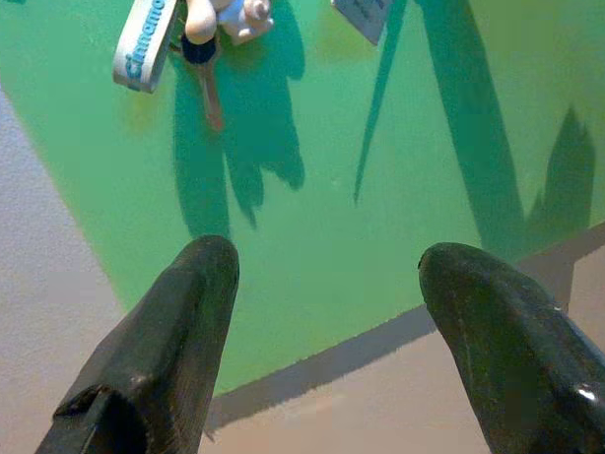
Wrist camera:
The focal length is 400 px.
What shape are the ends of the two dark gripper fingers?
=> The ends of the fingers are rounded.
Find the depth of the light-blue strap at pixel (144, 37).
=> The light-blue strap at pixel (144, 37) sits about 0.146 meters away.
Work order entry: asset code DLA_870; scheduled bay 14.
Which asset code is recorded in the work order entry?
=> DLA_870
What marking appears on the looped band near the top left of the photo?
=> The band bears lettering, part of which reads "Cinamo".
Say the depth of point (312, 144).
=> Close to 0.215 meters.
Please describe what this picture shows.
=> Two dark gripper fingers extend over a green surface that carries several shadows, with a key and its attached charm and printed strap at the upper left and part of another item at the top edge.
